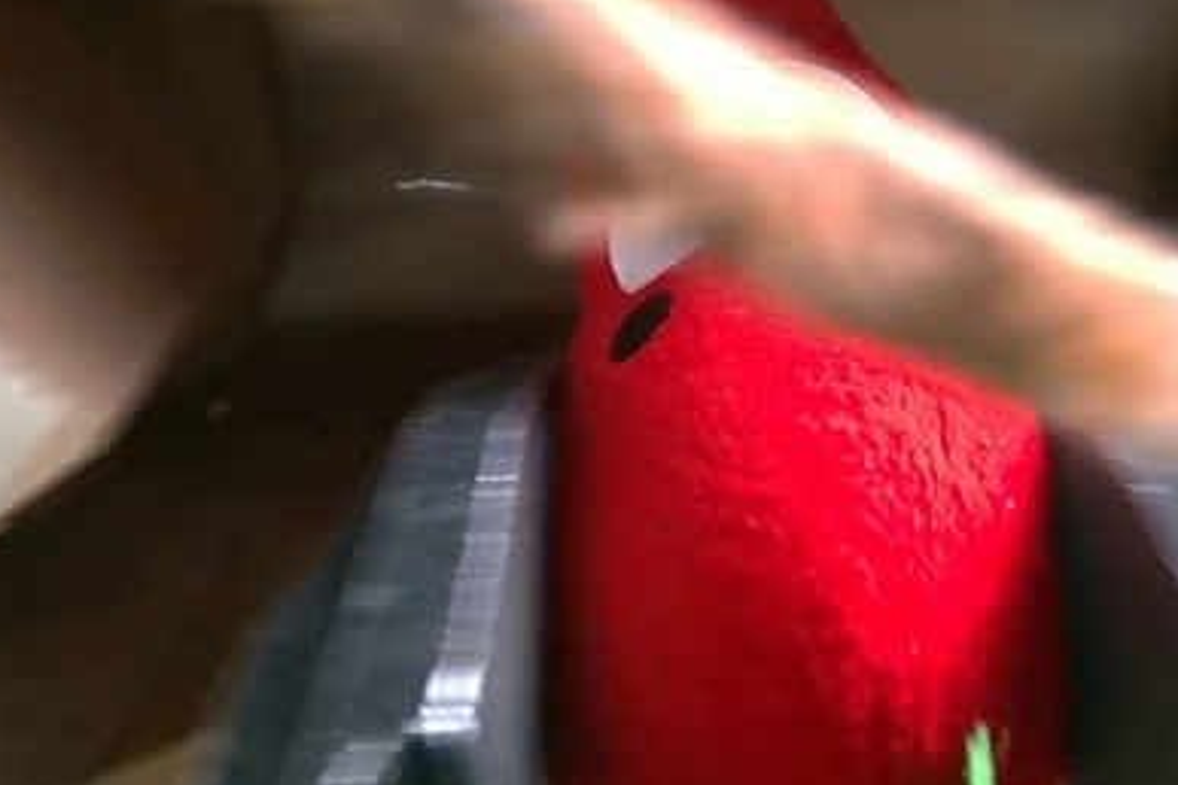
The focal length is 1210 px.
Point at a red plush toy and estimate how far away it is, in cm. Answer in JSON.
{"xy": [805, 585], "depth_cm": 6.7}
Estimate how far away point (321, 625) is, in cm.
6.3
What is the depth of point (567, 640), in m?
0.075
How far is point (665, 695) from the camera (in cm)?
7.0
